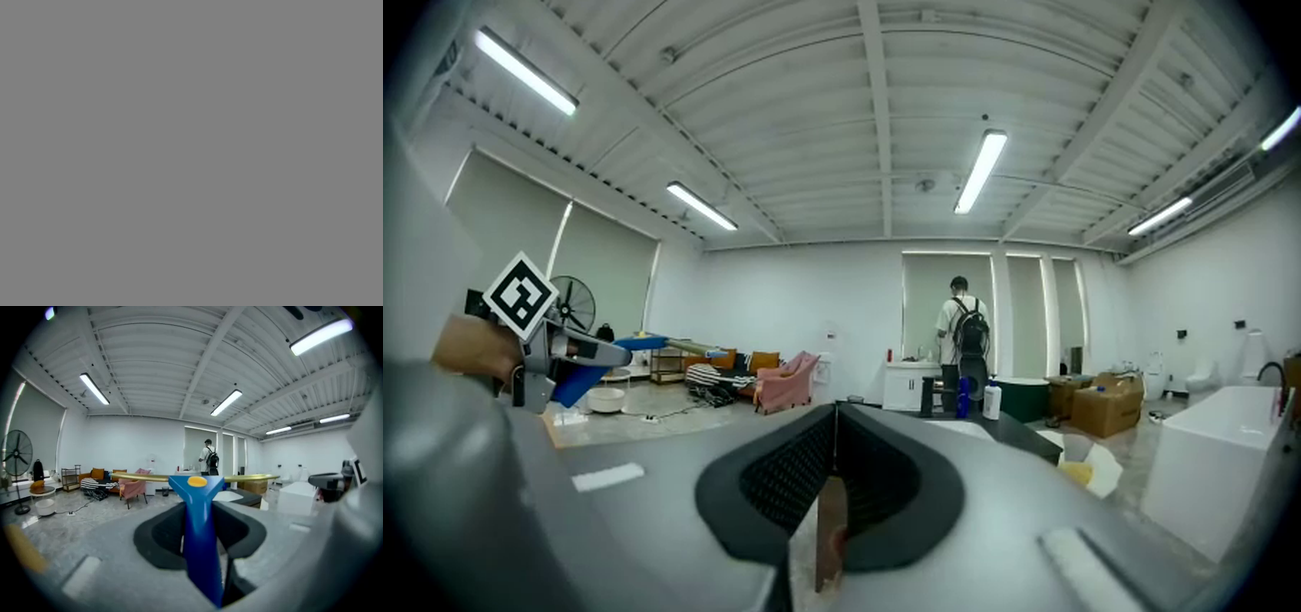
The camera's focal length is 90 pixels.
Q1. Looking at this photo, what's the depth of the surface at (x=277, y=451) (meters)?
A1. 3.61 m

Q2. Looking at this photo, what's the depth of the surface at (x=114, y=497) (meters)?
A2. 1.69 m

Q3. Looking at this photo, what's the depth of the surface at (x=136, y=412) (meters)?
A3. 2.31 m

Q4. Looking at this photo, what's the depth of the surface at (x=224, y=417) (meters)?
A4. 2.91 m

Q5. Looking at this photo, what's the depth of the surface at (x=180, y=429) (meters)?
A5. 2.98 m

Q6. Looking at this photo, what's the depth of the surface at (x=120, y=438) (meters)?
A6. 2.24 m

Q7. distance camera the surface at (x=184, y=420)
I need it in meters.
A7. 3.04 m

